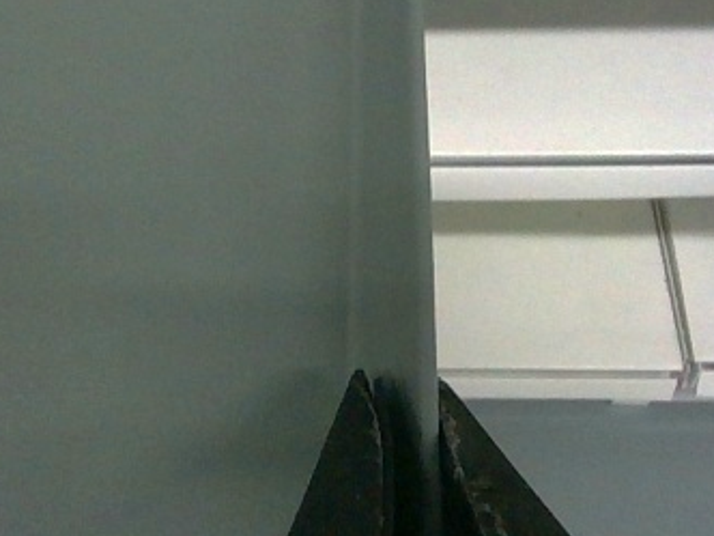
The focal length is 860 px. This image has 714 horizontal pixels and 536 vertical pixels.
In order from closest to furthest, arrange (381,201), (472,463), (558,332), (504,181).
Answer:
(472,463) → (381,201) → (504,181) → (558,332)

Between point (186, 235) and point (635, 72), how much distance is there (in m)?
0.56

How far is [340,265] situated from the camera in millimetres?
116

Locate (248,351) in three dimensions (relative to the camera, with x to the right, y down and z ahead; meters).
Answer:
(-0.014, 0.011, 0.111)

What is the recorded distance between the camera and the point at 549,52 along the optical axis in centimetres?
62.1

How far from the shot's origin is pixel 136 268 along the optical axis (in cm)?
11.6

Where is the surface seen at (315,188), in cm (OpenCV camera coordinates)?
(-0.6, -1.2, 12.2)

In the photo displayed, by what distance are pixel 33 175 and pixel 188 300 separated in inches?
1.23

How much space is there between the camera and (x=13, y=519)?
0.329 ft

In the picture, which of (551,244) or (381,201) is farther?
(551,244)

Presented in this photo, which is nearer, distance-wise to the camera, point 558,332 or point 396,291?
point 396,291

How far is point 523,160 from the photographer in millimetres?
581

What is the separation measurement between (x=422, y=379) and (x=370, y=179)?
3.3 cm

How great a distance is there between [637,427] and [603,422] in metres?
0.04

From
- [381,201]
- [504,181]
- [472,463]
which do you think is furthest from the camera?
[504,181]

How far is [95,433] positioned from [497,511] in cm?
5.1

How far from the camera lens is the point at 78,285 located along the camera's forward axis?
0.374 feet

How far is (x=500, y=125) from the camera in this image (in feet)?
1.94

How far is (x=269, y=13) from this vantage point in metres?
0.14

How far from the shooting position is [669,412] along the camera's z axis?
3.045ft

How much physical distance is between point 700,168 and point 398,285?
1.764 ft

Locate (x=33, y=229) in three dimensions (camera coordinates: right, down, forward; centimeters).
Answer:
(-4.5, -0.6, 11.8)

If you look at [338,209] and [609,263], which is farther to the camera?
[609,263]
